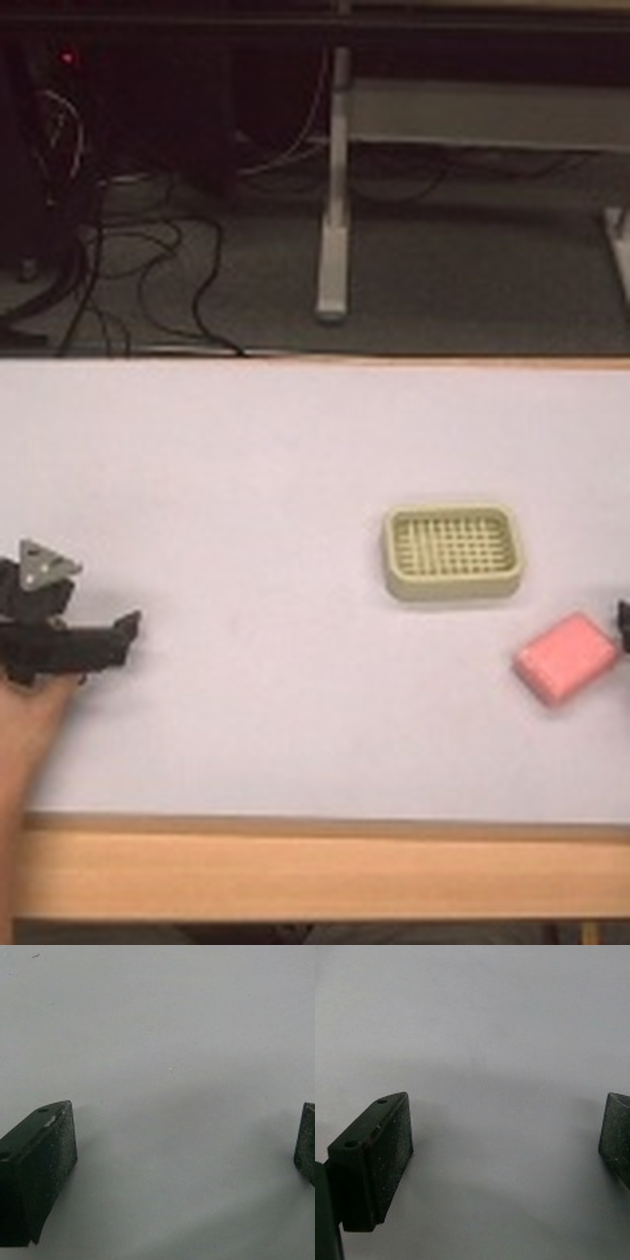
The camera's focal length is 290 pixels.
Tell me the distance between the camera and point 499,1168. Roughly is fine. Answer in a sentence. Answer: Point 499,1168 has a depth from the camera of 10 centimeters.
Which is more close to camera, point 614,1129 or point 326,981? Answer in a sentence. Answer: Of point 614,1129 and point 326,981, nearest the camera position is point 614,1129.
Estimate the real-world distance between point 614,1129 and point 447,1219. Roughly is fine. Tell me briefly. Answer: Straight-line distance, point 614,1129 to point 447,1219: 6 centimeters.
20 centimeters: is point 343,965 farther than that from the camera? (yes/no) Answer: No.
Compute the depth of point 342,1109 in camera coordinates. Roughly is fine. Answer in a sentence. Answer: From where the picture was taken, point 342,1109 is about 11 centimeters away.
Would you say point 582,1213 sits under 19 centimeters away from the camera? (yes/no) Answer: Yes.
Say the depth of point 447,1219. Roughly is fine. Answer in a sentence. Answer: The depth of point 447,1219 is 9 centimeters.
